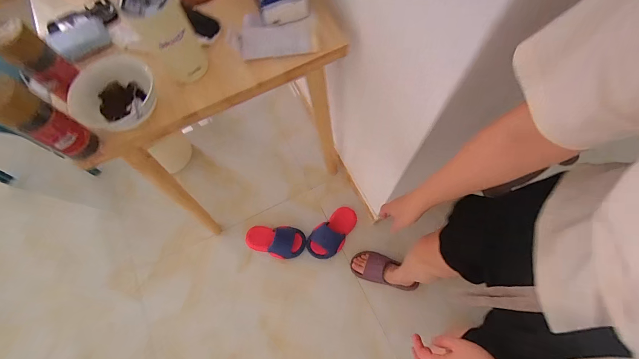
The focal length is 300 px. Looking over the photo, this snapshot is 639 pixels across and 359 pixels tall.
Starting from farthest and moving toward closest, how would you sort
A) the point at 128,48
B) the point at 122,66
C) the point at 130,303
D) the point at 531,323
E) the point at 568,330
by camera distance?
the point at 130,303
the point at 128,48
the point at 122,66
the point at 531,323
the point at 568,330

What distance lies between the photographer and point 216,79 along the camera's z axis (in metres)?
0.617

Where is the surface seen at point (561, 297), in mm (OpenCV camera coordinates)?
(333, 162, 412)

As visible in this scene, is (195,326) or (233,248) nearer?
(195,326)

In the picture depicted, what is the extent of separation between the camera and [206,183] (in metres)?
1.295

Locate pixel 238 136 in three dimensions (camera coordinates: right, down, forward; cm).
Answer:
(-35.5, -19.0, 131.0)

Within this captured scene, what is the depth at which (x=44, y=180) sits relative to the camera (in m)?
1.409

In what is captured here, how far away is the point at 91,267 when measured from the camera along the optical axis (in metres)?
1.158

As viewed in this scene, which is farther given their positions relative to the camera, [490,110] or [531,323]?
[490,110]

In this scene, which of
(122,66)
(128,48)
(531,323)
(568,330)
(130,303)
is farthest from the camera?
(130,303)

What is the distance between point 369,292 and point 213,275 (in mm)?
642

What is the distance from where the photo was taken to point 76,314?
1.131 meters

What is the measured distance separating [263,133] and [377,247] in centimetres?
68.0

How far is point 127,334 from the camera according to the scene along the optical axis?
42.44 inches

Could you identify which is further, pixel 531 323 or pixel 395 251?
pixel 395 251

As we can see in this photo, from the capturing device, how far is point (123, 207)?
1.276 m

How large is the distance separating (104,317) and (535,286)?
1336 mm

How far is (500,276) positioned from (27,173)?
1830 mm

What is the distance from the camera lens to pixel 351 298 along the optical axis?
1.240m

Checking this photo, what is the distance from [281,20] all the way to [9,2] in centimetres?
218.4

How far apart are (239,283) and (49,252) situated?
73.0cm

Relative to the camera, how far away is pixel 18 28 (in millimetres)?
469

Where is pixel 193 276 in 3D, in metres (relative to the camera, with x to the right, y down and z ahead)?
(-0.500, 0.387, 1.192)
